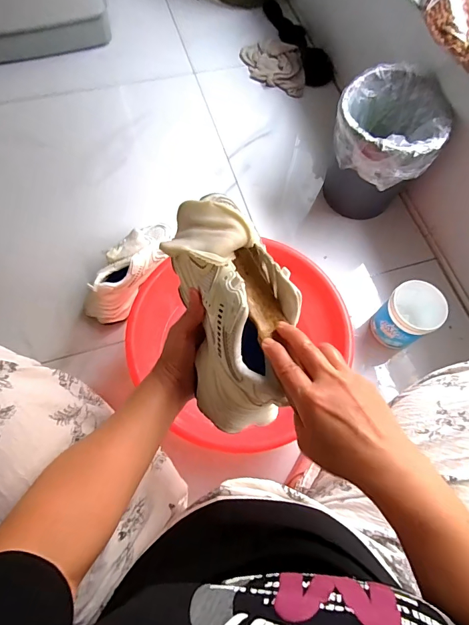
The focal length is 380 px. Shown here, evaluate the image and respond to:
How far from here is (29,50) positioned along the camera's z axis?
1.22 meters

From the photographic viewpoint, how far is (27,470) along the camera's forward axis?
0.35 meters

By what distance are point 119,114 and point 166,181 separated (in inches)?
11.70

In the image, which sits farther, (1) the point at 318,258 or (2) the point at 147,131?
(2) the point at 147,131

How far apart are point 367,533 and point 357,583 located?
0.20 m

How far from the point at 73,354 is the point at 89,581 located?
0.55m

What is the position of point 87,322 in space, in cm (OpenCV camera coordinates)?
(-32.7, 2.1, 84.8)

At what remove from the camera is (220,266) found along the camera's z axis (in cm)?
40.1

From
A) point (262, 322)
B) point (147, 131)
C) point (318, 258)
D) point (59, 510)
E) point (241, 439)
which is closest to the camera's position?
point (59, 510)

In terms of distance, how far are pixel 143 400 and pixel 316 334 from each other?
434 mm

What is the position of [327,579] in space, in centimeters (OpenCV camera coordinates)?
(6.4, 18.3, 26.2)

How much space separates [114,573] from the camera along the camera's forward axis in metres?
0.37

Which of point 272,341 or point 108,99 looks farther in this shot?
point 108,99

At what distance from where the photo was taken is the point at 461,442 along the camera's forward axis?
0.45 metres

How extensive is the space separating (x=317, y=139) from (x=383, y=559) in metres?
1.01

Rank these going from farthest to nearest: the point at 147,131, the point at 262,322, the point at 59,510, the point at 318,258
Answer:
the point at 147,131 > the point at 318,258 > the point at 262,322 > the point at 59,510

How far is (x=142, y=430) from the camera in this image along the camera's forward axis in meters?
0.39

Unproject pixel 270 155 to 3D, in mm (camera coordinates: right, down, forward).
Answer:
(102, -439, 1068)

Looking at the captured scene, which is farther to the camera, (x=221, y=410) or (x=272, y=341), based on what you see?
(x=221, y=410)

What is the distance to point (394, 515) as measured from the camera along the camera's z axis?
0.938 ft

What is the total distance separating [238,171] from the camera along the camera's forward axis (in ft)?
3.43

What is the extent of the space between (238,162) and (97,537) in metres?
0.96

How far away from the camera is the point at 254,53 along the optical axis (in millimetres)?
1215
